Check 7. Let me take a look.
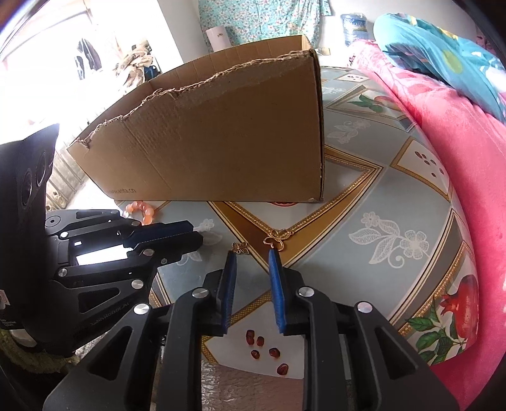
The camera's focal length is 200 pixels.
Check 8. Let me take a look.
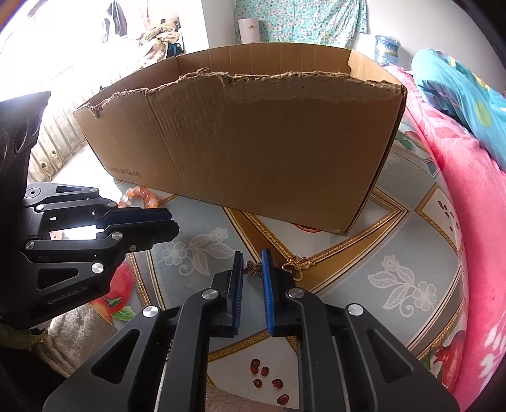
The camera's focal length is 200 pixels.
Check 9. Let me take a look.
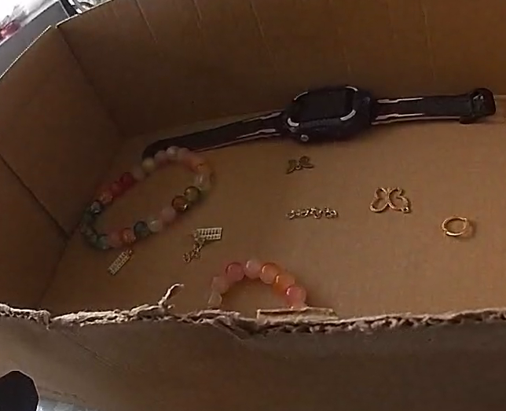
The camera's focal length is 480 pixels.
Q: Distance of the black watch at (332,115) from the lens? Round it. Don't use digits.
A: twenty-eight centimetres
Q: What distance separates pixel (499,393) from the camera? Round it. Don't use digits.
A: nine centimetres
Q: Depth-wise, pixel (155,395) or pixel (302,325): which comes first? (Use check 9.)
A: pixel (302,325)
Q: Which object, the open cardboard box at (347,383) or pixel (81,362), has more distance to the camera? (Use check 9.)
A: pixel (81,362)
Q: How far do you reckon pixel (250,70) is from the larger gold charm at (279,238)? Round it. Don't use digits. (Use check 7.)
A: eleven centimetres
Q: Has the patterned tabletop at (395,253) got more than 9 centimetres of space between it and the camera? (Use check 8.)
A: yes
